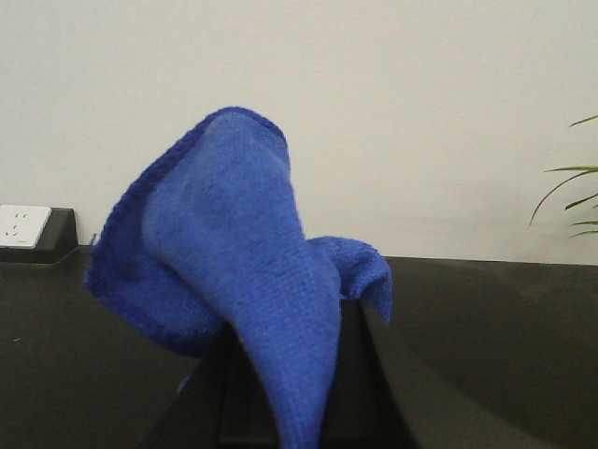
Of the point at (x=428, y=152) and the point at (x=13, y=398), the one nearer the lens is the point at (x=13, y=398).
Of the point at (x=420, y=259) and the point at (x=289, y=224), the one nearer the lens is the point at (x=289, y=224).
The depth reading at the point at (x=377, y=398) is 3.4 inches.
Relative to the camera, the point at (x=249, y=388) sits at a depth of 3.5 inches.
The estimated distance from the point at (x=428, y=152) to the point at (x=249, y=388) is 30.7 inches.
